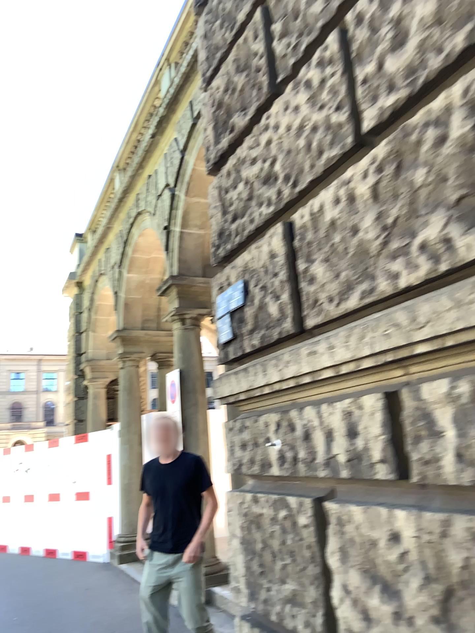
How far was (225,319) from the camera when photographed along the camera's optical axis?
2.42m

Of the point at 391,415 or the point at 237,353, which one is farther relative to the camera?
the point at 237,353

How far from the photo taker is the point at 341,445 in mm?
1642

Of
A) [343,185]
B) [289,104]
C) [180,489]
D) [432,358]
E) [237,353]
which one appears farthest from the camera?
[180,489]

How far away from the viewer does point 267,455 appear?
205cm

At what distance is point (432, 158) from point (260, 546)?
1.57 meters

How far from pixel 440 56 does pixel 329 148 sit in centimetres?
49

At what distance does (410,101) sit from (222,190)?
47.8 inches

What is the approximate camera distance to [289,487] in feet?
6.35

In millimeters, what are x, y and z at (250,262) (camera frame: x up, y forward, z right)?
(228, 2293, 49)

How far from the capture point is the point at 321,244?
1812 millimetres

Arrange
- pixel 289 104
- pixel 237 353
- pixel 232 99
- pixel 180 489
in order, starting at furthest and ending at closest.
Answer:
1. pixel 180 489
2. pixel 232 99
3. pixel 237 353
4. pixel 289 104

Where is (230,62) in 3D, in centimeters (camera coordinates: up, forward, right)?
(122, 255, -4)

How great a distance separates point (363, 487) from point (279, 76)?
1.57 m

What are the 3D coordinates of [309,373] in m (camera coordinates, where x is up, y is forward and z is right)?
(-0.20, 1.81, 0.24)

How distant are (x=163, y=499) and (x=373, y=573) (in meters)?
2.41

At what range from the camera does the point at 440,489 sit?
134 cm

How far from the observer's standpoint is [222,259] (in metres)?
2.57

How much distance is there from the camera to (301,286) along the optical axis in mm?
1916

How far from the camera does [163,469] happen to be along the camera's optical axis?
12.1 feet

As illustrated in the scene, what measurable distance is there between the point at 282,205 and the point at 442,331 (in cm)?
100

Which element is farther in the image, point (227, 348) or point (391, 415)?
point (227, 348)

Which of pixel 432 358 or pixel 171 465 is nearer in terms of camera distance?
pixel 432 358
